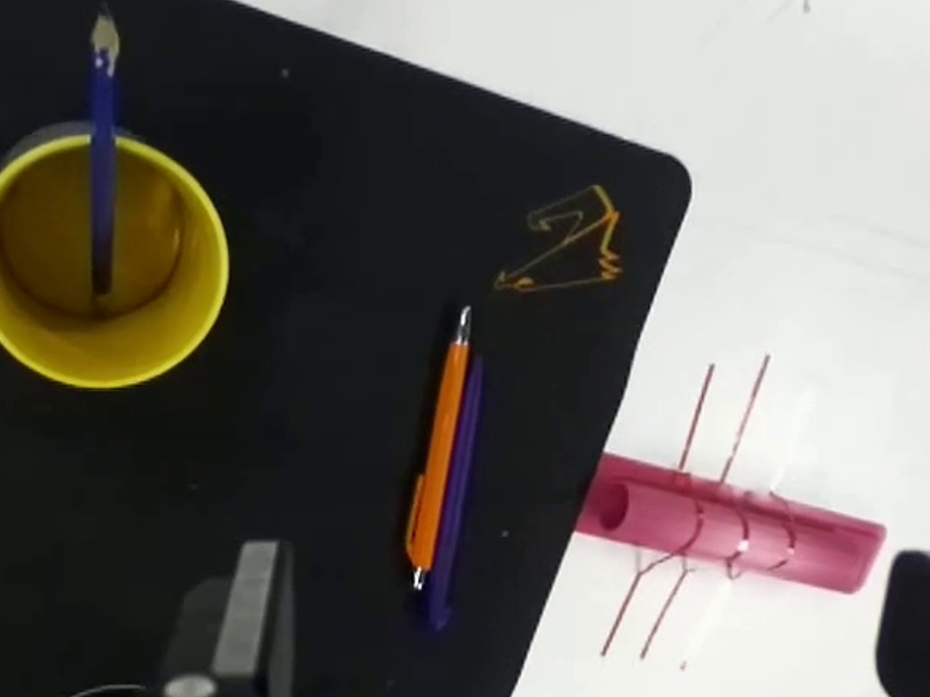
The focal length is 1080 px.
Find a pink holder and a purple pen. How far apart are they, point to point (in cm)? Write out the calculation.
Pink holder: pixel (672, 512), depth ≈ 53.5 cm
Purple pen: pixel (474, 377), depth ≈ 49.9 cm
Gap across the image ≈ 12.0 cm
Depth gap = 53.5 − 49.9 = 3.6 cm
Distance = √(gap across the image² + depth gap²) = √(12.0² + 3.6²) = 12.5 cm
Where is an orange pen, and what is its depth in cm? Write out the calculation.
Pixel: (425, 520)
Edges: (414, 586), (461, 311)
Apparent span = √((461 − 414)² + (586 − 311)²) = 279 px
Physical span ≈ 13.6 cm
Distance from the camera = focal length × physical span / apparent span = 1080 × 13.6 / 279 = 52.6 cm
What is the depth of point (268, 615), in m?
0.137
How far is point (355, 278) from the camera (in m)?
0.473
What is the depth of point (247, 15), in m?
0.425
